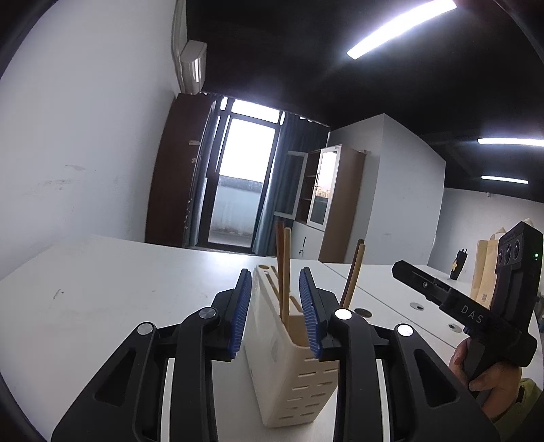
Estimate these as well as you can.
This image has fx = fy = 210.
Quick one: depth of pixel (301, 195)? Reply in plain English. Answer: 3.05 metres from the camera.
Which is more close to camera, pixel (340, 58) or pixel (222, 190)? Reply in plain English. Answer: Pixel (340, 58), by the look of it.
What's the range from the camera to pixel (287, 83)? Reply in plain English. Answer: 2.54 metres, roughly.
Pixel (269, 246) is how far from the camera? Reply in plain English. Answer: Somewhere near 3.33 metres.
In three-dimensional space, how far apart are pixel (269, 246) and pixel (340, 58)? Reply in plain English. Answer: Estimated: 2.91 metres.
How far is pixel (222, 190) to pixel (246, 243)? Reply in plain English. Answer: About 0.97 metres apart.
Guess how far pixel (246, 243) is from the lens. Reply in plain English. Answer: It's 3.51 metres away.
